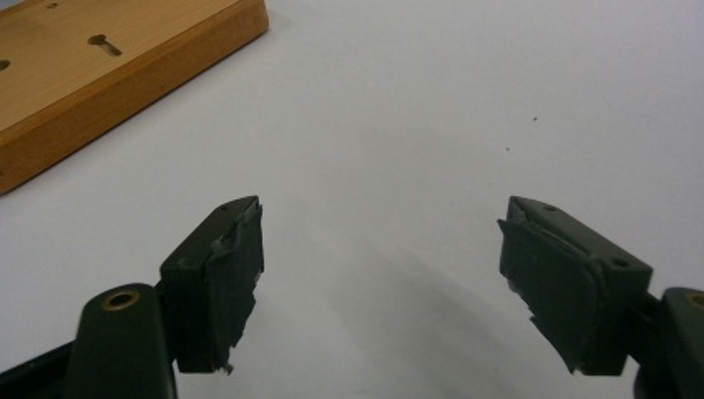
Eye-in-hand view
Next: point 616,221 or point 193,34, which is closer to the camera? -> point 616,221
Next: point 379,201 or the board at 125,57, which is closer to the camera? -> point 379,201
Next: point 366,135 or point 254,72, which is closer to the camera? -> point 366,135
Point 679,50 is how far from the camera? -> ~8.2 inches
